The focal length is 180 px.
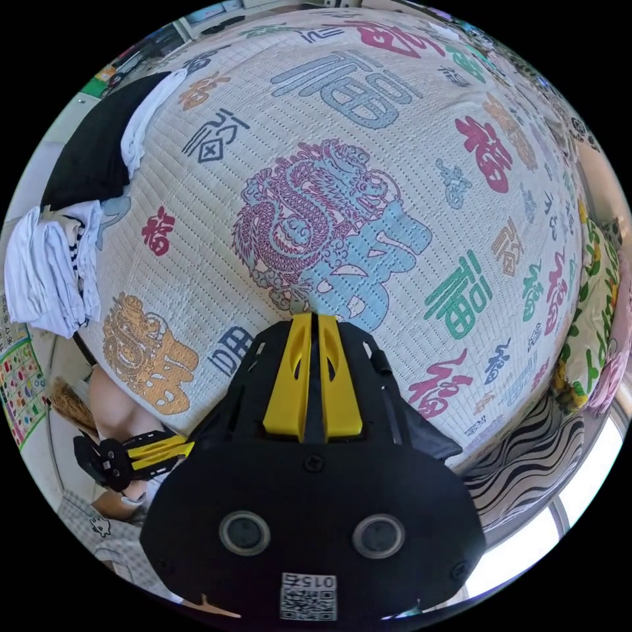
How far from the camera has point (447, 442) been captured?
0.677ft
